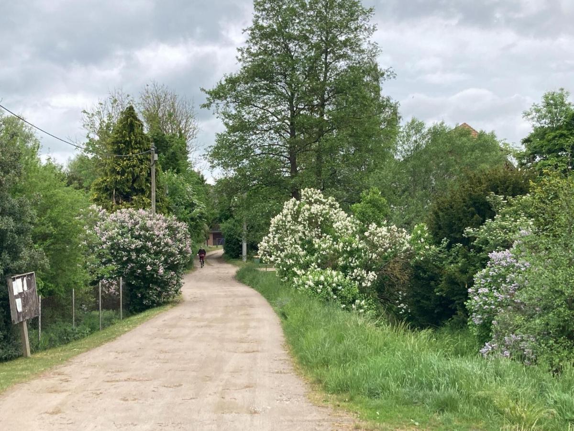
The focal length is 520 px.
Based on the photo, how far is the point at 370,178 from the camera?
3070 centimetres

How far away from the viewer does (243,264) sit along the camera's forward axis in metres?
47.1

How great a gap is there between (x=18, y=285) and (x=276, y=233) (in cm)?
1377

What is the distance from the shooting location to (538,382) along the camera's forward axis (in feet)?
22.3

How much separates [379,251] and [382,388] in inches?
531

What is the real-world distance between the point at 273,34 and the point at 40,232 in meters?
21.1

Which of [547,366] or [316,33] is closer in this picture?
[547,366]

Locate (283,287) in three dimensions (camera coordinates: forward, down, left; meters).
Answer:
(22.05, 3.06, 0.15)

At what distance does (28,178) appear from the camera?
1373 cm

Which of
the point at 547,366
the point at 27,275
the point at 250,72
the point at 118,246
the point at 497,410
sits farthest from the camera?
the point at 250,72

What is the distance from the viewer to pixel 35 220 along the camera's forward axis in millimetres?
12836

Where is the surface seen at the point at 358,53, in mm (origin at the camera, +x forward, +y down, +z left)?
(31438, -9884, -4336)

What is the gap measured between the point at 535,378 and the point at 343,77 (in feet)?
82.3

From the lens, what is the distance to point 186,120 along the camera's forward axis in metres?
53.9

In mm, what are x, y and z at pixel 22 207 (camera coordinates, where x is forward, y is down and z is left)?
(12094, -197, 6217)

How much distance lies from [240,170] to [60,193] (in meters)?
16.5

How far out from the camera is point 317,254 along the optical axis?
20.8m

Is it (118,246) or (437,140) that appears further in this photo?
(437,140)

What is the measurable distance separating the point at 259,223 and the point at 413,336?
20924 millimetres

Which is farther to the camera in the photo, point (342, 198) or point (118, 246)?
point (342, 198)

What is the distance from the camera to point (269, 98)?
1222 inches

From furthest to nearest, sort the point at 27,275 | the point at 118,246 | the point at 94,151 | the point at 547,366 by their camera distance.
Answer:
the point at 94,151 → the point at 118,246 → the point at 27,275 → the point at 547,366

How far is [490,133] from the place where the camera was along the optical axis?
38.7 metres
